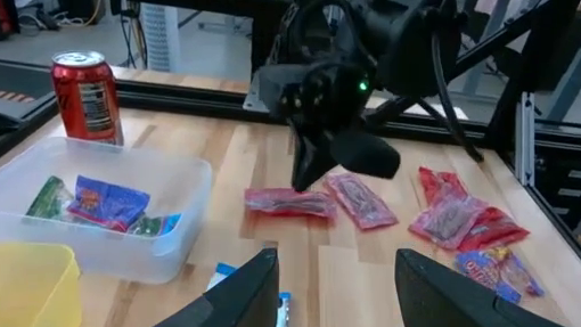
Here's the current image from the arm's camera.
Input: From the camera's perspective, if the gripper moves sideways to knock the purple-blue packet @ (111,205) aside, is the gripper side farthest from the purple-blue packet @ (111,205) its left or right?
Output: right
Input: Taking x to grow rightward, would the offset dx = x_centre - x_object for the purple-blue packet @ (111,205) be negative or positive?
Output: positive
